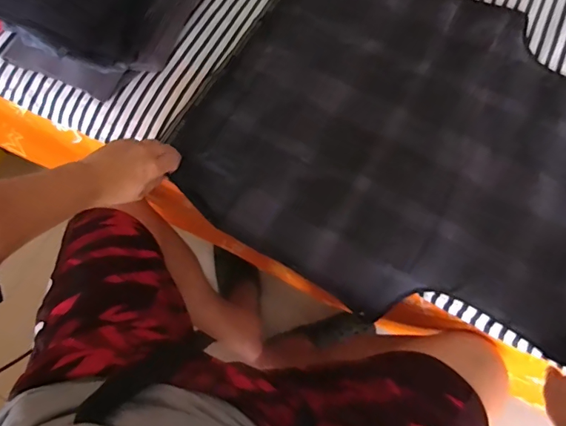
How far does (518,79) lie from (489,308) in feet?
1.204

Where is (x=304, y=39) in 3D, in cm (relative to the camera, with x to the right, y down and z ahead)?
(3.3, -29.4, 68.8)

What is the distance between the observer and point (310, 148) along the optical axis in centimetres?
64.9

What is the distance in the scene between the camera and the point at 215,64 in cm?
70.0

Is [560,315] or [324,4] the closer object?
[560,315]

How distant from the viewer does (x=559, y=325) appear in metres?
0.609

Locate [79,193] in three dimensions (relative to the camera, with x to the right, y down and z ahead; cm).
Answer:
(-22.6, -2.4, 45.3)

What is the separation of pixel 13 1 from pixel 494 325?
2.684 feet

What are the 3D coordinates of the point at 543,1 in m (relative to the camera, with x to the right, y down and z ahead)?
(0.460, -0.378, 0.744)

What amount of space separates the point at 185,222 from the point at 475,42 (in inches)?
24.41

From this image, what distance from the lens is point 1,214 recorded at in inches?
15.12

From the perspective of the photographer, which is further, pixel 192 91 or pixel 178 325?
pixel 192 91

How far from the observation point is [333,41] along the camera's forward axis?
69.9 centimetres

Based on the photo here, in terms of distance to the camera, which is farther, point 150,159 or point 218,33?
point 218,33

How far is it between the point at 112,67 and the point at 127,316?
0.372m

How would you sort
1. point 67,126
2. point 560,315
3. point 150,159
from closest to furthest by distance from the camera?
point 150,159
point 560,315
point 67,126

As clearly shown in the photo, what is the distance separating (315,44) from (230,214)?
1.060ft

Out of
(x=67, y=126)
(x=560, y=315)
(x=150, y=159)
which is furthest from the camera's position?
(x=67, y=126)

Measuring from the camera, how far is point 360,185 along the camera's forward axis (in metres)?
0.633

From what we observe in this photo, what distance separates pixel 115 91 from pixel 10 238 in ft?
1.152

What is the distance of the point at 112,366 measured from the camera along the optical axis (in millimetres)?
465

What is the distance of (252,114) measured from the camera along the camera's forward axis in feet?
2.157

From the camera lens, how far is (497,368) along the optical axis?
1.996 ft
